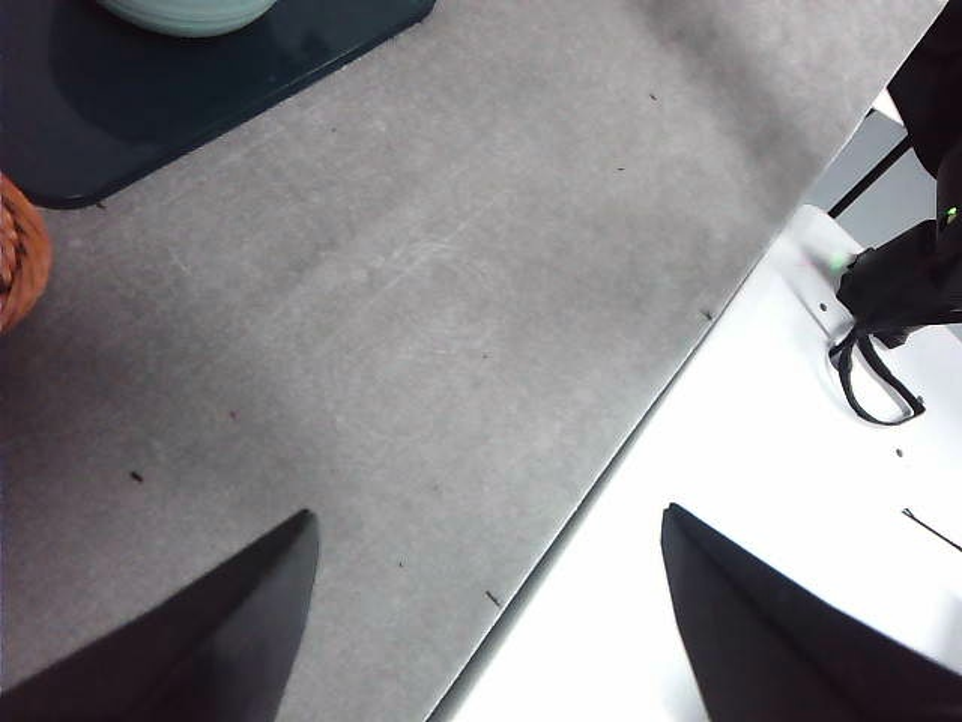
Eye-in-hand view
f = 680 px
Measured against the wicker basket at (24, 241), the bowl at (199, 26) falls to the right in the image.
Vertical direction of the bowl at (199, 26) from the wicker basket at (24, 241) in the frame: up
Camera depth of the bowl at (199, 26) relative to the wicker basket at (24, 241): farther.
